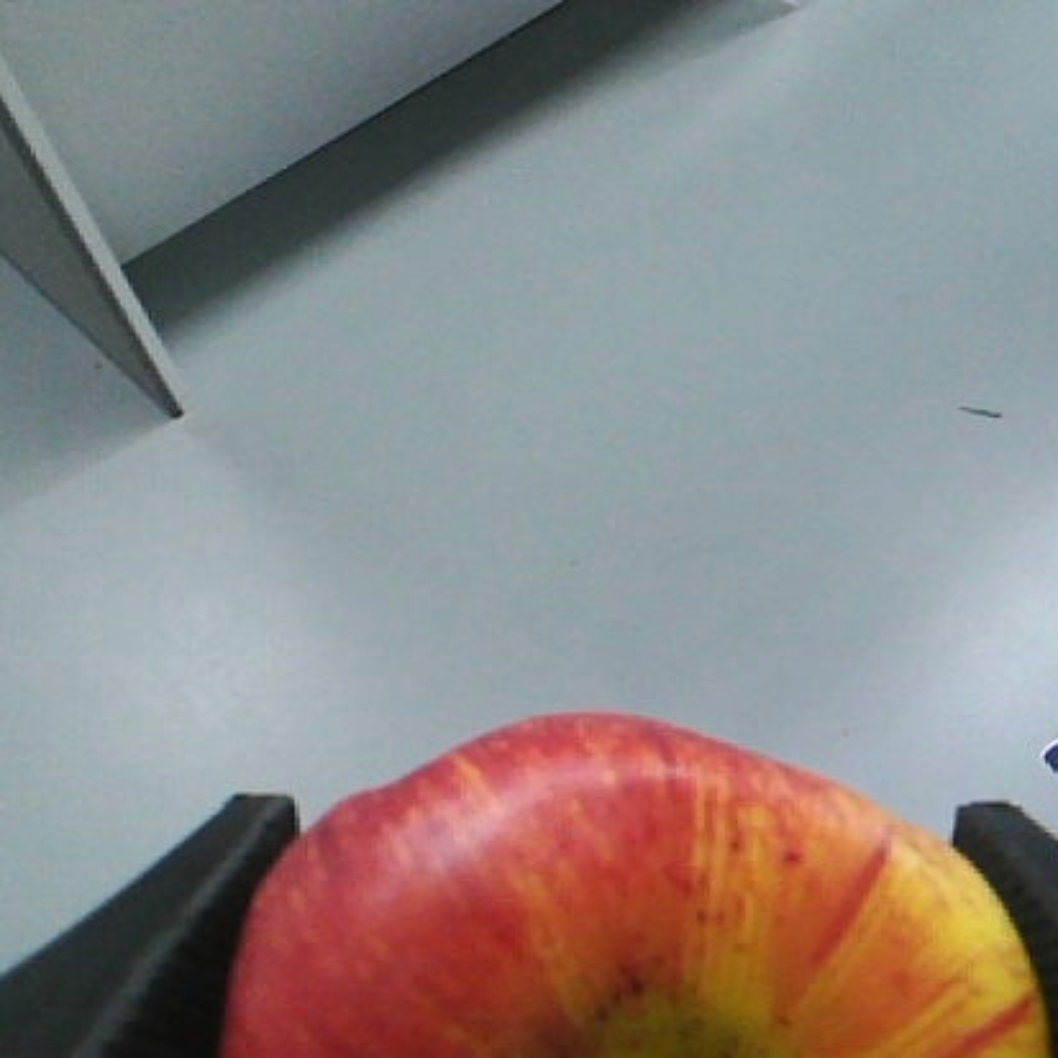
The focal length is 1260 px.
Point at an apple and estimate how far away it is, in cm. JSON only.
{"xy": [610, 972], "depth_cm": 8.9}
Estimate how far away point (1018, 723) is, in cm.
117.6
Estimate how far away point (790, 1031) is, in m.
0.09
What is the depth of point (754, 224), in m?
1.65
